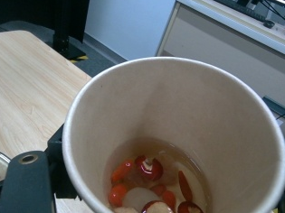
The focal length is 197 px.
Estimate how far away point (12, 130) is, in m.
0.340
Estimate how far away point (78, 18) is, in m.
1.474
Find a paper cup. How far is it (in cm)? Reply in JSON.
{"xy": [176, 133], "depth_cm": 13.5}
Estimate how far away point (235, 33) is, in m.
1.201
